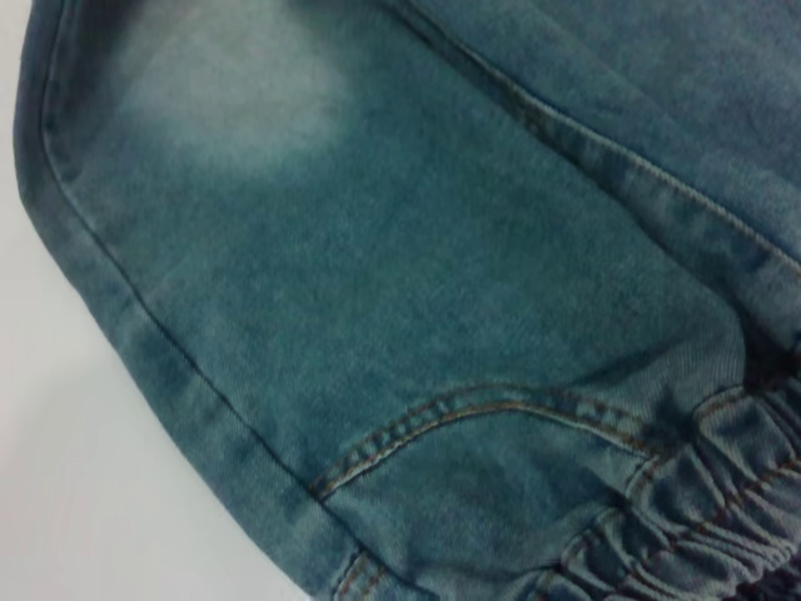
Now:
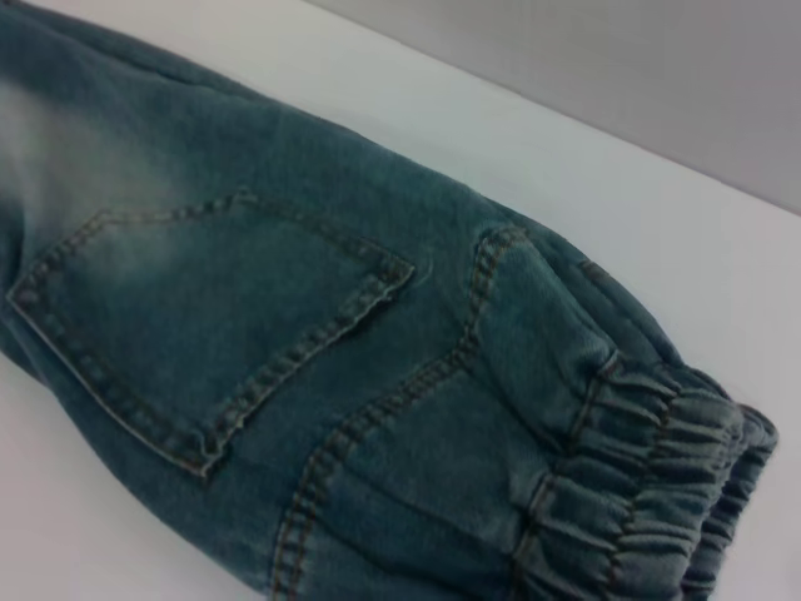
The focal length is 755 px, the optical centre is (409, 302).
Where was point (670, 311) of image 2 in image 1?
out of view
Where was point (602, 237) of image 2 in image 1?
out of view
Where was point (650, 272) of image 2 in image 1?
out of view
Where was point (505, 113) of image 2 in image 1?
out of view
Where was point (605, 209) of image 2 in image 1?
out of view
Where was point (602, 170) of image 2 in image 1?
out of view
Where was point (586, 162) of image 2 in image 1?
out of view
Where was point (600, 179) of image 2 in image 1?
out of view
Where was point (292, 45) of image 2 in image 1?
out of view
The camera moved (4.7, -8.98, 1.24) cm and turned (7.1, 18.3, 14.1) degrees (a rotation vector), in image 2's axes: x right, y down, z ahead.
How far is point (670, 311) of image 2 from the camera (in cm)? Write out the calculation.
In image 1: out of view, so can't triangulate
Depth by eye ≈ 30.6 cm
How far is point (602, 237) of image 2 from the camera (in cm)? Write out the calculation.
In image 1: out of view, so can't triangulate
Depth by eye ≈ 32.8 cm
